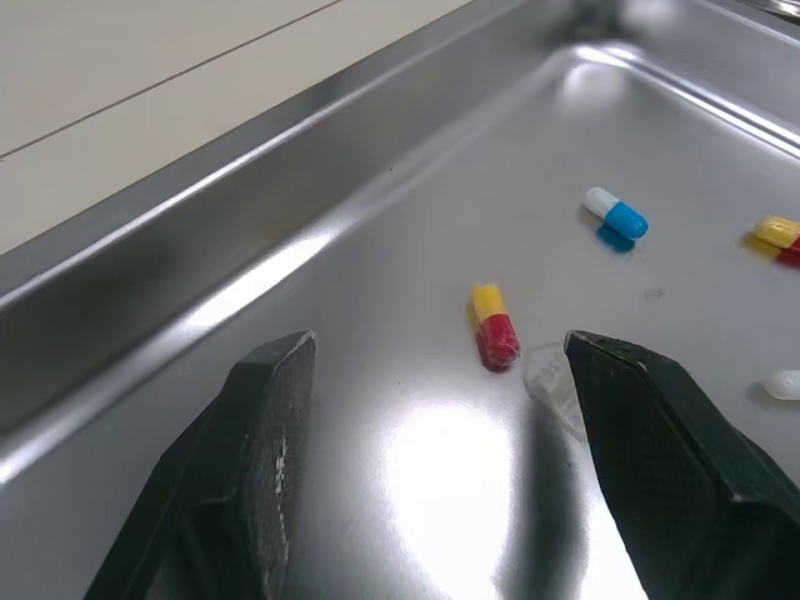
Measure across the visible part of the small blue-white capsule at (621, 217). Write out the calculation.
Actual span ≈ 2.1 cm
Opposite edges: (587, 192), (644, 234)
Span in the image = √((644 - 587)² + (234 - 192)²) = 71 px
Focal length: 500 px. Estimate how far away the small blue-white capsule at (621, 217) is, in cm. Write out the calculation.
Distance from the camera = focal length · actual span / span in the image = 500 · 2.1 / 71 = 14.8 cm
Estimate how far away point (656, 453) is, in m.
0.07
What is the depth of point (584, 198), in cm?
15.1
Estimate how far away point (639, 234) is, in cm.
13.9
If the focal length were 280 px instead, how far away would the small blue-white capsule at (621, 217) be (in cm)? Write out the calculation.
Distance from the camera = focal length · actual span / span in the image = 280 · 2.1 / 71 = 8.3 cm
